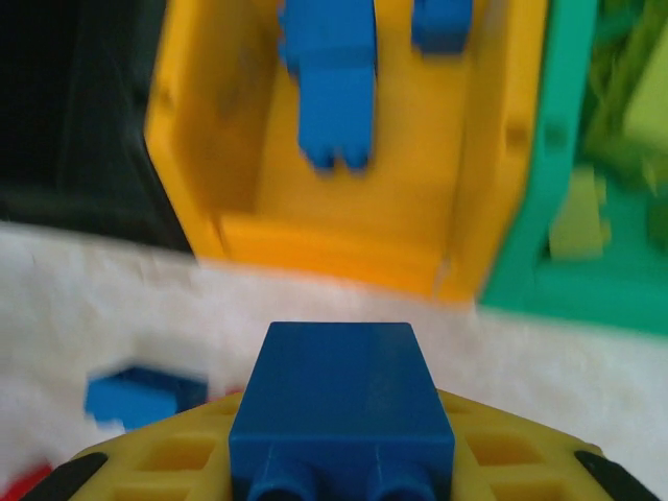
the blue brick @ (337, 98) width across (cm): 3.1
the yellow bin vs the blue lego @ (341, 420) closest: blue lego
